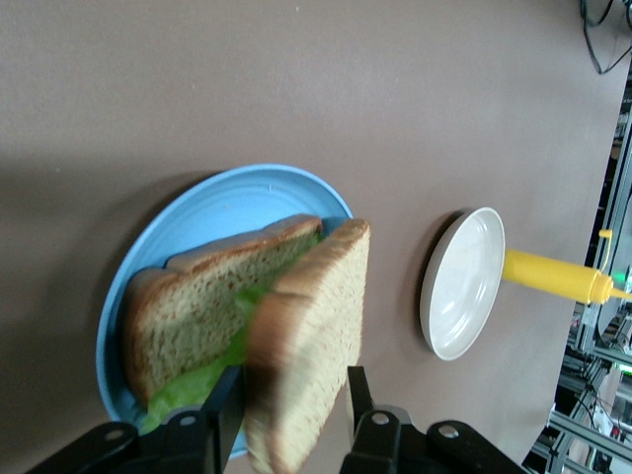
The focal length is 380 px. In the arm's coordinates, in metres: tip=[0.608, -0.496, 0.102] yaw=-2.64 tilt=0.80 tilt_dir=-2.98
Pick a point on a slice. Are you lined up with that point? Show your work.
Slice: at (183, 316)
Where the gripper would land if lowered vertically: (292, 383)
Offset right in the image ≈ -0.008 m
Offset up in the image ≈ 0.001 m
Image right, in the arm's axes = (cos(yaw), sin(yaw)) = (cos(-2.64), sin(-2.64)) = (-0.877, -0.481)
Image up, in the arm's axes = (-sin(yaw), cos(yaw)) = (0.481, -0.877)
Move = offset right · image right + offset up · image up = -0.008 · (-0.877, -0.481) + 0.001 · (0.481, -0.877) = (0.007, 0.003) m
Target = tip + move = (0.608, -0.496) + (0.007, 0.003) = (0.615, -0.493) m
Distance to move = √(0.007² + 0.003²) = 0.008 m
Lined up (within 0.02 m)? 0.008 < 0.02, so yes
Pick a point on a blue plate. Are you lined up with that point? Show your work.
Blue plate: at (242, 199)
Where the gripper would land if lowered vertically: (292, 383)
Offset right in the image ≈ 0.047 m (measured in the arm's xy plane; from this camera angle, the point appears left of the landing spot)
Offset up in the image ≈ 0.057 m
Image right, in the arm's axes = (cos(yaw), sin(yaw)) = (cos(-2.64), sin(-2.64)) = (-0.877, -0.481)
Image up, in the arm's axes = (-sin(yaw), cos(yaw)) = (0.481, -0.877)
Move = offset right · image right + offset up · image up = 0.047 · (-0.877, -0.481) + 0.057 · (0.481, -0.877) = (-0.014, -0.073) m
Target = tip + move = (0.608, -0.496) + (-0.014, -0.073) = (0.594, -0.569) m
Distance to move = √((-0.014)² + (-0.073)²) = 0.074 m
Lined up (within 0.02 m)? 0.074 ≥ 0.02, so no
